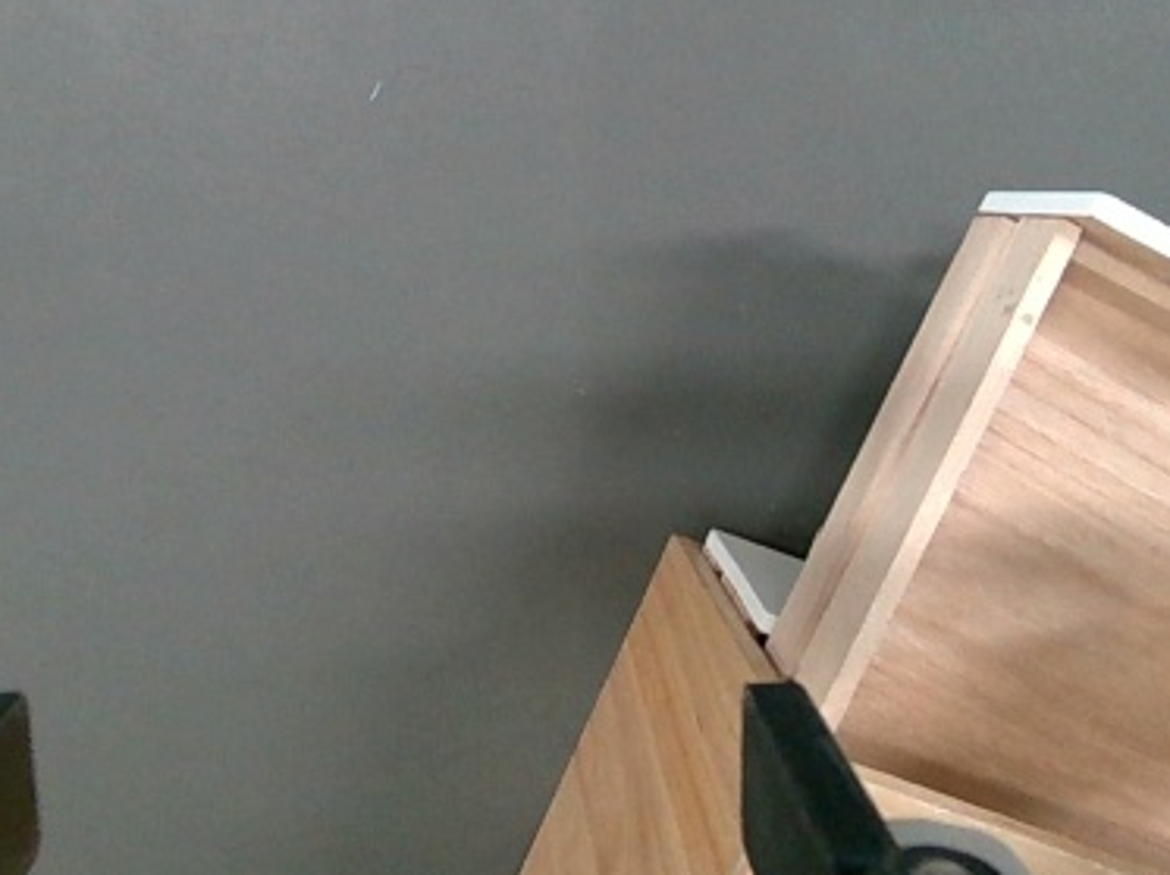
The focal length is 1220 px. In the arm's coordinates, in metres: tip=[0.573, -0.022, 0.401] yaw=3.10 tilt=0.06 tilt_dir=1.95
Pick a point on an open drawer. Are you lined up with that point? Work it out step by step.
Open drawer: pixel (1152, 547)
Where the gripper would land: (429, 318)
Error right in the picture ~ 0.289 m
Error up in the picture ~ -0.083 m
Picture right, in the arm's axes = (cos(yaw), sin(yaw)) = (cos(3.10), sin(3.10)) = (-0.999, 0.042)
Picture up, in the arm's axes = (-sin(yaw), cos(yaw)) = (-0.042, -0.999)
Move = error right * picture right + error up * picture up = 0.289 * (-0.999, 0.042) + (-0.083) * (-0.042, -0.999) = (-0.285, 0.095) m
Goal = tip + move = (0.573, -0.022) + (-0.285, 0.095) = (0.288, 0.073) m
Length of the move = sqrt((-0.285)**2 + 0.095**2) = 0.300 m
Lined up (within 0.02 m)? 0.300 >= 0.02, so no
